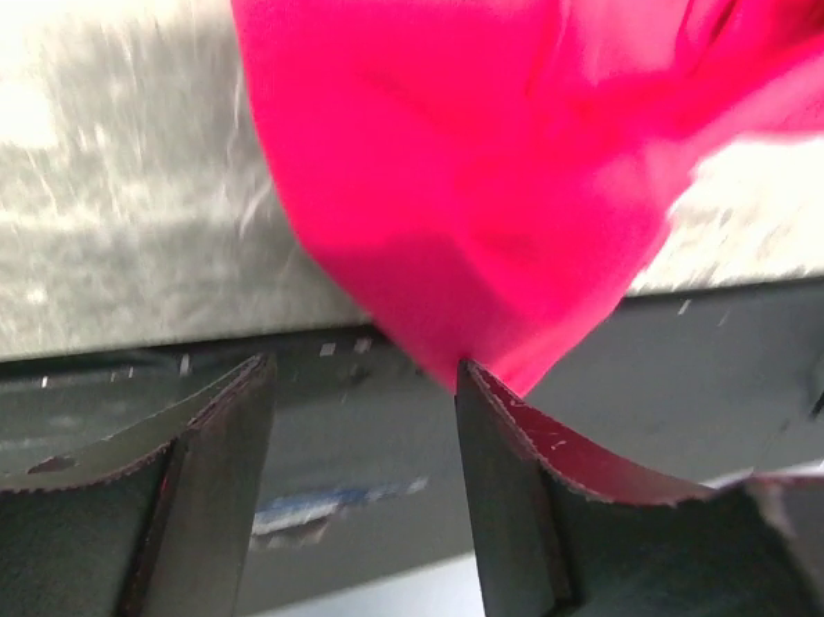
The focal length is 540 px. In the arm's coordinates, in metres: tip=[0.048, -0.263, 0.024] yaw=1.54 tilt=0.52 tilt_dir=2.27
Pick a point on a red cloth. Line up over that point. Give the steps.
Red cloth: pixel (485, 134)
Where the gripper would land: (345, 338)
Error right in the picture ≈ 0.037 m
Error up in the picture ≈ 0.058 m
Picture right, in the arm's axes = (cos(yaw), sin(yaw)) = (cos(1.54), sin(1.54)) = (0.031, 1.000)
Picture up, in the arm's axes = (-sin(yaw), cos(yaw)) = (-1.000, 0.031)
Move = error right · picture right + error up · picture up = 0.037 · (0.031, 1.000) + 0.058 · (-1.000, 0.031) = (-0.057, 0.039) m
Goal = tip + move = (0.048, -0.263) + (-0.057, 0.039) = (-0.009, -0.224) m
Distance to move = √((-0.057)² + 0.039²) = 0.069 m
Lined up already (within 0.02 m)? 0.069 ≥ 0.02, so no
